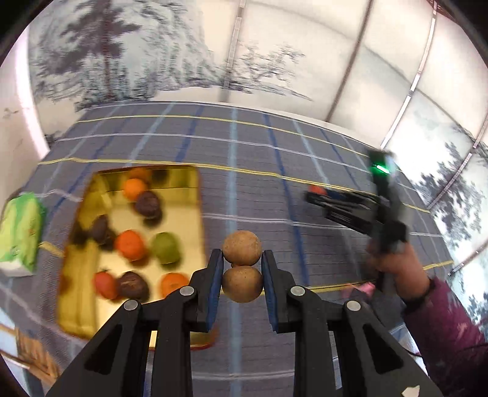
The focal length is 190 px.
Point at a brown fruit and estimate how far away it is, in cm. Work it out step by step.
Location: (241, 248)
Edge pixels: (222, 248), (261, 247)
Apparent size = sqrt((261 - 222)^2 + (248 - 247)^2) = 39 px
True size ≈ 2.4 cm
Depth = focal length * true size / apparent size = 190 * 2.4 / 39 = 11.7 cm
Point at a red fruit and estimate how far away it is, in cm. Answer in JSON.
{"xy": [104, 282], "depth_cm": 15.6}
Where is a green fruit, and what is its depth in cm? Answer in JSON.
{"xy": [165, 244], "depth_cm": 20.0}
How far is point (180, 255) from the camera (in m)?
0.22
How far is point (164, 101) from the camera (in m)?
0.53
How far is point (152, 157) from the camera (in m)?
0.34
